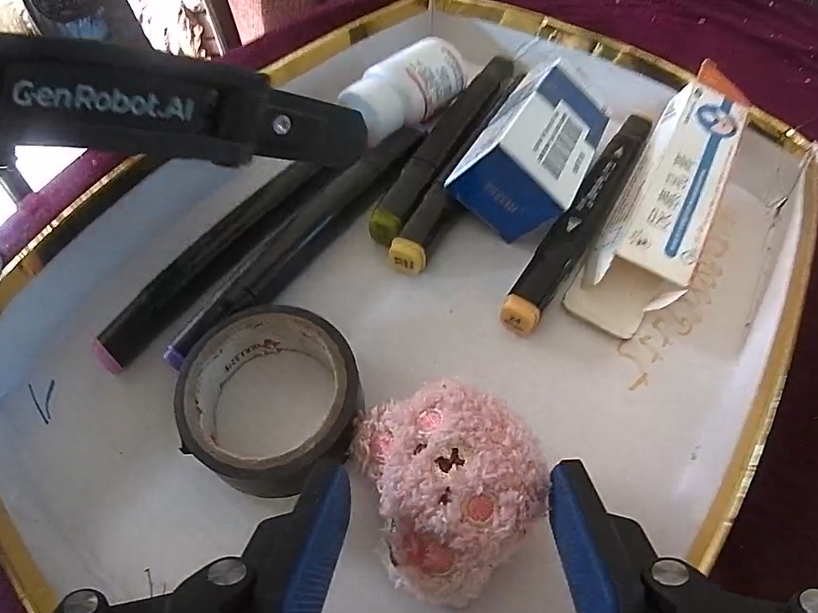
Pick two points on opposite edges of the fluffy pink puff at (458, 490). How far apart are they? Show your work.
True size ≈ 5.3 cm
Endpoints: (428, 382), (484, 584)
Size in pixels = √((484 − 428)² + (584 − 382)²) = 210 px
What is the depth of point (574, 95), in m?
0.189
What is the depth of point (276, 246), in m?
0.179
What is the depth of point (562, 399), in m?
0.162
